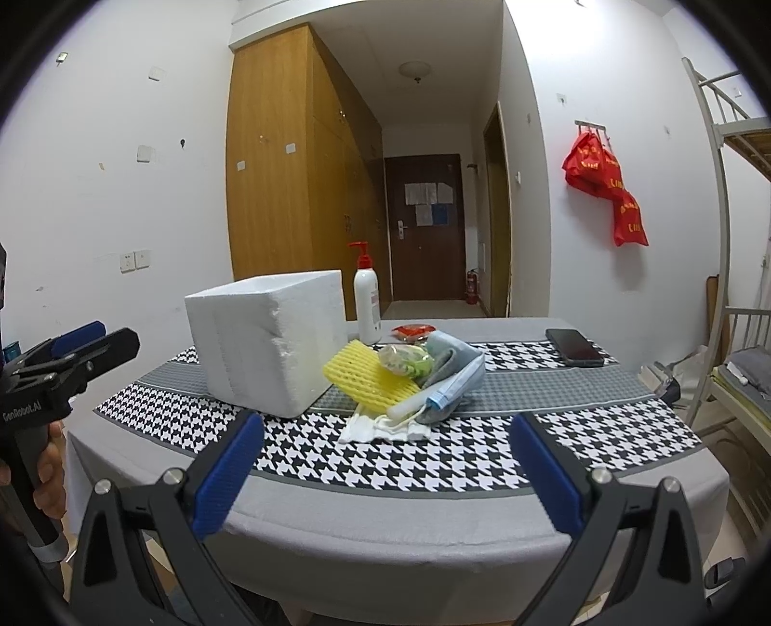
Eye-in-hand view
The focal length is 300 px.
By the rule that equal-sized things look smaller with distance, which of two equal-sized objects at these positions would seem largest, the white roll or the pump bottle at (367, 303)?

the white roll

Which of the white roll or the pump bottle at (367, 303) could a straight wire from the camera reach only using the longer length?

the pump bottle

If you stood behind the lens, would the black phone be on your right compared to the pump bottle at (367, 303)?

yes

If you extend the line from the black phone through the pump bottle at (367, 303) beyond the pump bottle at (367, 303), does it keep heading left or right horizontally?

left

